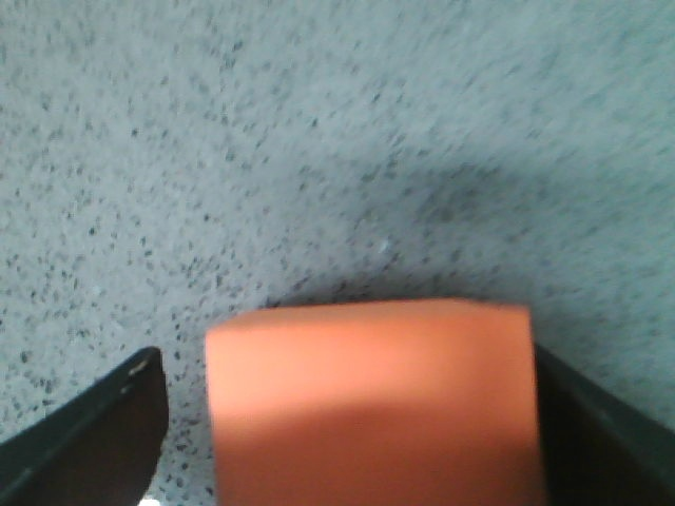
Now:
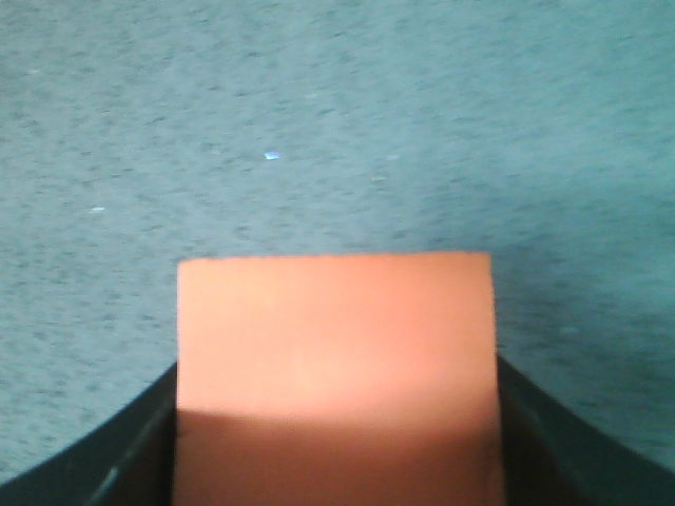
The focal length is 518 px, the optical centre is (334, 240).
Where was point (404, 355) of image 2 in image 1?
moved
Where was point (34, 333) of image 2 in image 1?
out of view
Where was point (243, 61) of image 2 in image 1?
out of view
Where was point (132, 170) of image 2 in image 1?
out of view
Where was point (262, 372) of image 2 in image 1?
moved
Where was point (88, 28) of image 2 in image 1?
out of view
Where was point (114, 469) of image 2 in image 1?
on the gripper
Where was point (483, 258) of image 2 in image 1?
moved
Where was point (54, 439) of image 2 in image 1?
out of view
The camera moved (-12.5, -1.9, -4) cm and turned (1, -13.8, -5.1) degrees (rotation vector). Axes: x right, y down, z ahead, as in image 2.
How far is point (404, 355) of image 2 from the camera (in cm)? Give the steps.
Match in image 1: it moved, so can't triangulate
Estimated depth ~ 8.5 cm
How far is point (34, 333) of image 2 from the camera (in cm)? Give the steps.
Match in image 1: out of view, so can't triangulate
Estimated depth ~ 24.9 cm
